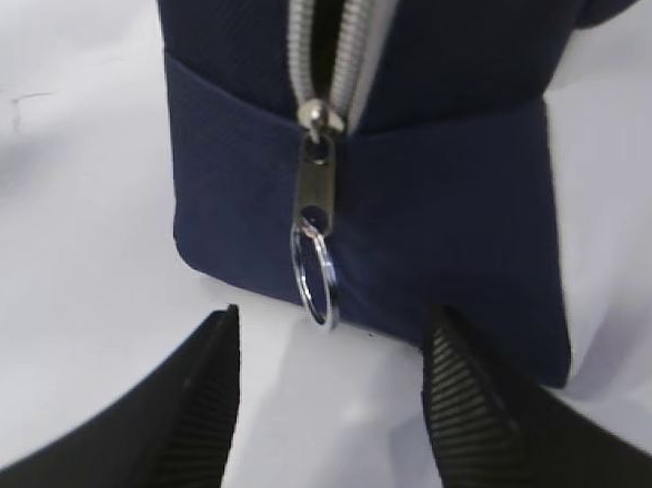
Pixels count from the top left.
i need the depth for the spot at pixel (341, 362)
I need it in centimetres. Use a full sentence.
Looking through the camera, the spot at pixel (341, 362) is about 18.4 cm away.
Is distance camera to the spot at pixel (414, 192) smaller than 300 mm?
yes
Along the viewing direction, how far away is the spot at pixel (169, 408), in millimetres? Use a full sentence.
The range from the camera to the spot at pixel (169, 408) is 80 mm.
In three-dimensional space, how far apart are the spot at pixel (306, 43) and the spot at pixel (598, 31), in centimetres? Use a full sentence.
A straight line from the spot at pixel (306, 43) to the spot at pixel (598, 31) would be 7.2 cm long.
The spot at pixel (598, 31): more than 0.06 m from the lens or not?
yes
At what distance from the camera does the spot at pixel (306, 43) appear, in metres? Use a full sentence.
The distance between the lens and the spot at pixel (306, 43) is 0.100 m.
